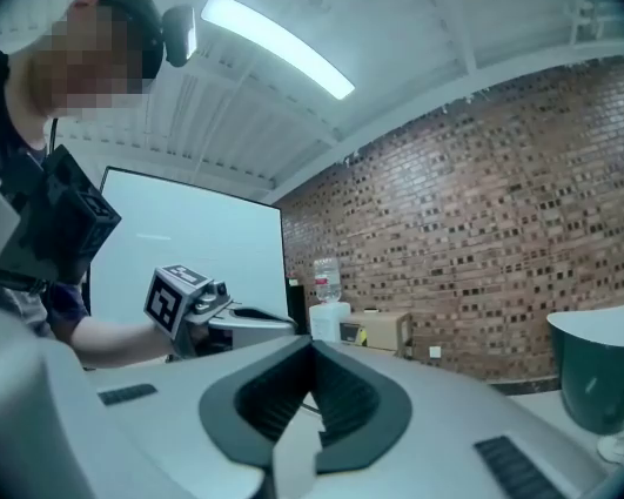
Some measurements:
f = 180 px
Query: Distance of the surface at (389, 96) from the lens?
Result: roughly 55.6 in
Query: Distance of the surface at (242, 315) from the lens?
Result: roughly 9.5 in
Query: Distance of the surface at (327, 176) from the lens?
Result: roughly 80.3 in
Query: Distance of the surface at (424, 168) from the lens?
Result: roughly 49.1 in
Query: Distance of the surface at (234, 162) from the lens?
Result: roughly 93.2 in
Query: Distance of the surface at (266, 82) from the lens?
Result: roughly 48.4 in
